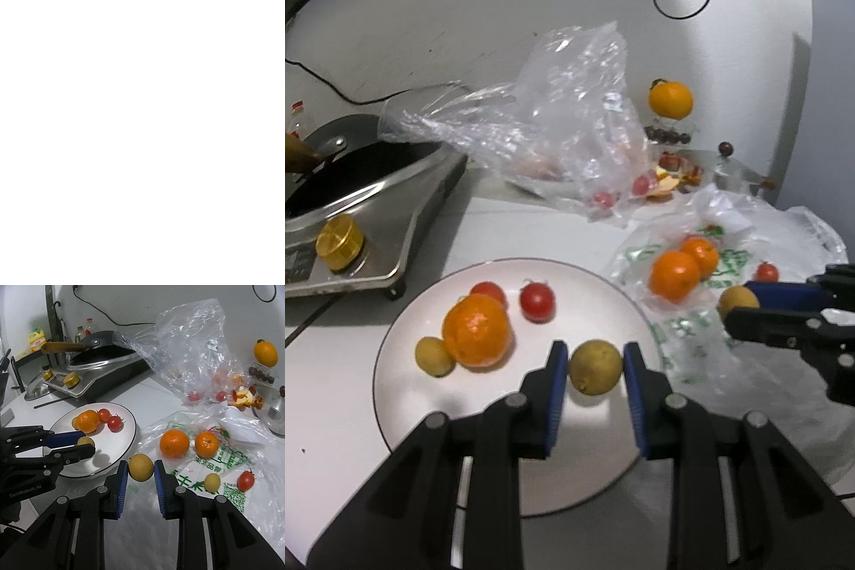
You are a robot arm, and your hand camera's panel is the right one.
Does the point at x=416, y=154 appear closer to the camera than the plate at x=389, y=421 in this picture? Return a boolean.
False

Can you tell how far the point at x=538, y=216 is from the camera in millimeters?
334

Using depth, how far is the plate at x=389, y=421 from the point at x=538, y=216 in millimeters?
284

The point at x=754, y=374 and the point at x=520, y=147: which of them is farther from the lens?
point at x=520, y=147

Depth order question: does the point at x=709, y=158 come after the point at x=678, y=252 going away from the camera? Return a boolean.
True

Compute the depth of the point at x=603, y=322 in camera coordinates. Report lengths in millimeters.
186

